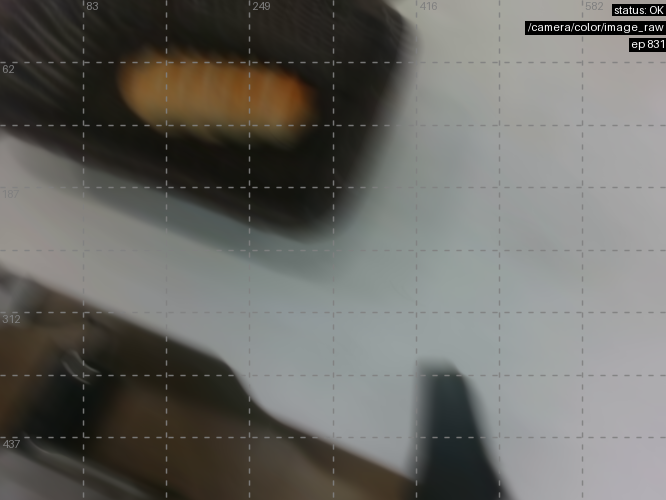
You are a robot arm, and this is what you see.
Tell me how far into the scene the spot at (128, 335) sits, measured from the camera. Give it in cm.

approximately 142.7 cm

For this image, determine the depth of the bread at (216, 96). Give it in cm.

approximately 49.4 cm

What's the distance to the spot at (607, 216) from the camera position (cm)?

approximately 52.3 cm

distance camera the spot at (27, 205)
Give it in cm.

approximately 53.3 cm

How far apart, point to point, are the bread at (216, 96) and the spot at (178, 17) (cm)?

approximately 10.8 cm

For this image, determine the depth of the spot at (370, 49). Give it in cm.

approximately 49.3 cm

